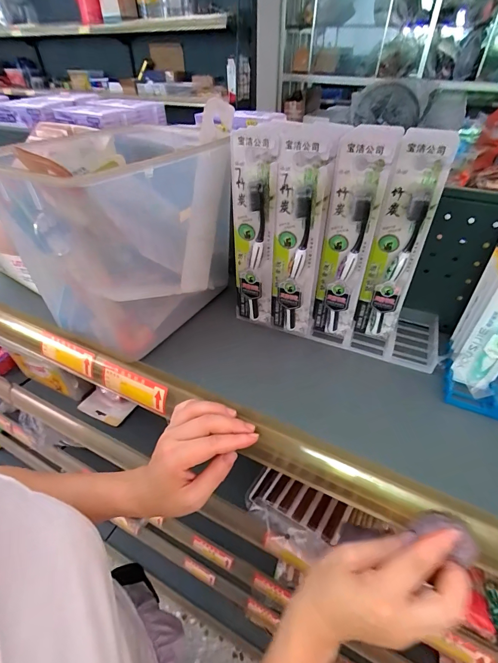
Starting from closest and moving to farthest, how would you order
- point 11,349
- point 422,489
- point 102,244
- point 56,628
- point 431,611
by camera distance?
point 56,628 < point 431,611 < point 422,489 < point 102,244 < point 11,349

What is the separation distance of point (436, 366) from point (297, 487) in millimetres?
269

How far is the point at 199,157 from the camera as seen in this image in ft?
1.25

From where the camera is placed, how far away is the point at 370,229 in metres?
0.35

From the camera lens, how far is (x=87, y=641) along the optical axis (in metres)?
0.21

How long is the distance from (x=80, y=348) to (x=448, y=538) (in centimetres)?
43.0

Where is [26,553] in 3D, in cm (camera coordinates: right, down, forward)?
(-14.4, 14.4, 21.7)

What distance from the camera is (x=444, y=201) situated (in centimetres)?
38.8

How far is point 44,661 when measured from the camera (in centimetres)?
19.1

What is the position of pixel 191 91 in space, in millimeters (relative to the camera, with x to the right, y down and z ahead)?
(-369, -1547, 2156)

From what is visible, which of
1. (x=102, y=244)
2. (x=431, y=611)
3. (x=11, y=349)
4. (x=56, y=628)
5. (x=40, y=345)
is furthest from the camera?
(x=11, y=349)

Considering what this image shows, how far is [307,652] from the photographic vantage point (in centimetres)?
26.9

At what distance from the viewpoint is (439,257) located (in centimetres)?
43.4

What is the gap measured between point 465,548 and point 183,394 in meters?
0.28

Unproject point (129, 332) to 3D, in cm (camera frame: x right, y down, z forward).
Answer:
(-14.5, 0.1, 40.9)

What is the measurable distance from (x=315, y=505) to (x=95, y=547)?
31.7 cm

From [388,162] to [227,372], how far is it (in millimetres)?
328

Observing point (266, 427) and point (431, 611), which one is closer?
point (431, 611)

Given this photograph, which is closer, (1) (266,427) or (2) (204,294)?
(1) (266,427)

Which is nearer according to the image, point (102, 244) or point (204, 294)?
point (102, 244)

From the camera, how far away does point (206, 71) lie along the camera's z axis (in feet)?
7.14

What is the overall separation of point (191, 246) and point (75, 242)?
0.436 feet

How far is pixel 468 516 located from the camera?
0.892 ft
